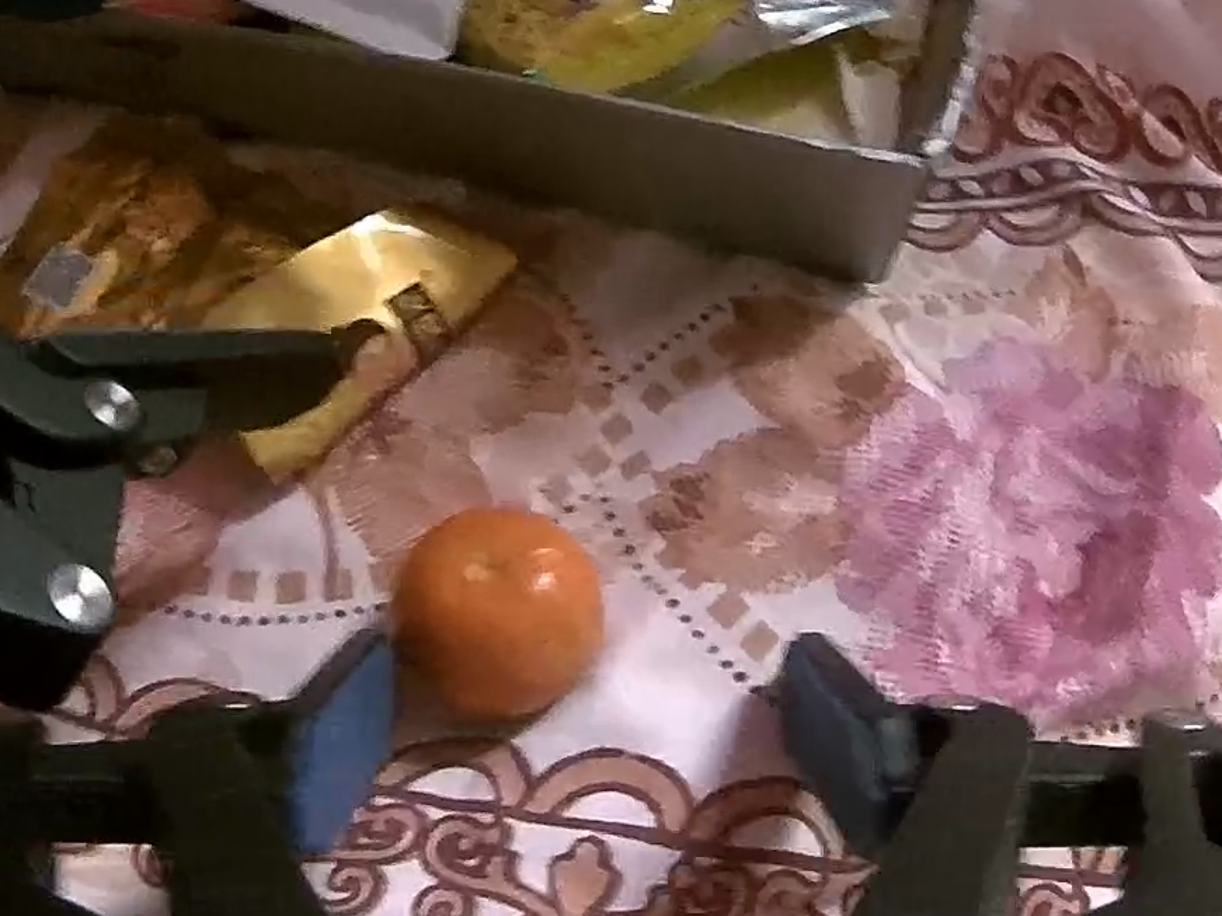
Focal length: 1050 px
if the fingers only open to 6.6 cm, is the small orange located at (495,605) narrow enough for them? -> Yep.
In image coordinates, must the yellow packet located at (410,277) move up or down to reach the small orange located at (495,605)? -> down
